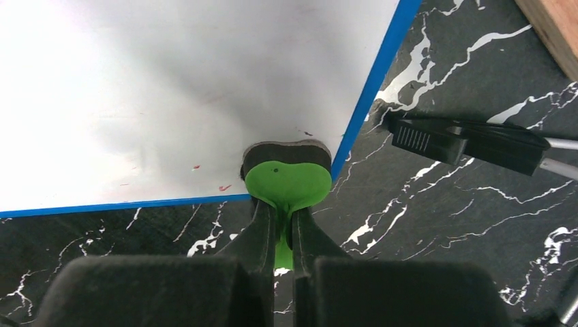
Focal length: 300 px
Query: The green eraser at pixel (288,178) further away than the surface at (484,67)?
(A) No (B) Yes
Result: A
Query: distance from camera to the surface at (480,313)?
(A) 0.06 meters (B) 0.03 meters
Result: B
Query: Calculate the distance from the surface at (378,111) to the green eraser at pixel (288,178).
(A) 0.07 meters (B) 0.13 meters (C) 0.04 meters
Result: A
